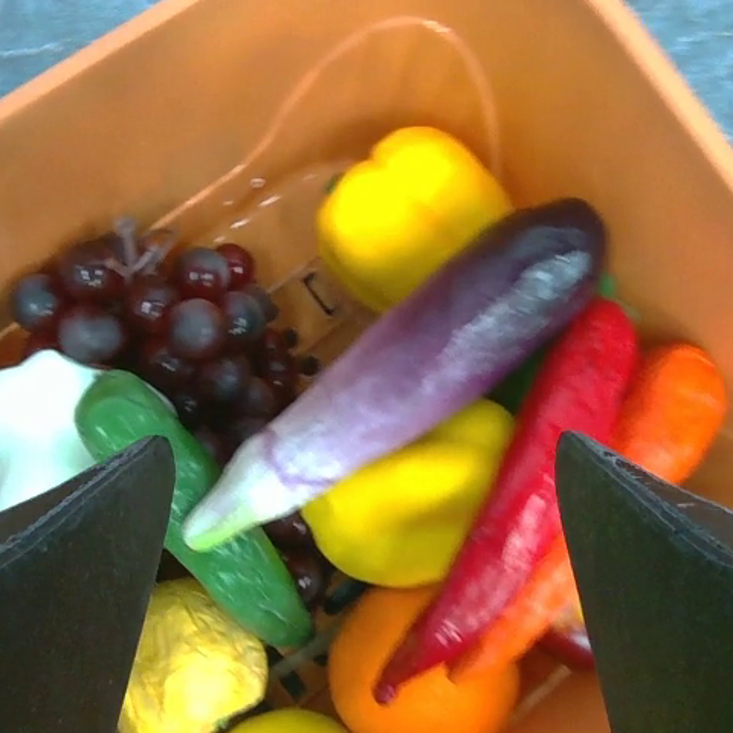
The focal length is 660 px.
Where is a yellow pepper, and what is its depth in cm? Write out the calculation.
Position in the image: (411, 202)
Endpoints: (329, 271), (472, 152)
Apparent size = √((472 − 329)² + (271 − 152)²) = 186 px
Real size ≈ 7.4 cm
Distance from the camera = focal length × real size ÷ apparent size = 660 × 7.4 ÷ 186 = 26.3 cm
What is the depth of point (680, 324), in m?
0.24
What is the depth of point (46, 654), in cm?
9.0
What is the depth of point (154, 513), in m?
0.14
